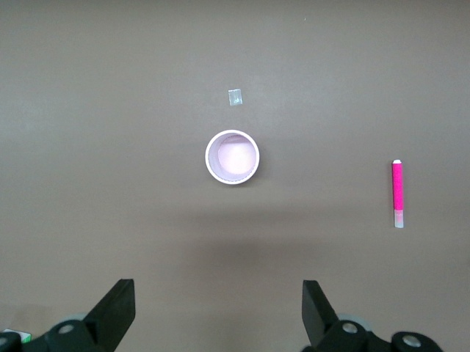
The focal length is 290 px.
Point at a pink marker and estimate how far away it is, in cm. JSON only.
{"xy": [397, 169], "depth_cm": 54.4}
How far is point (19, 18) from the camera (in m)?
0.56
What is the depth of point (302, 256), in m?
0.59
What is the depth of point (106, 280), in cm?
61.6
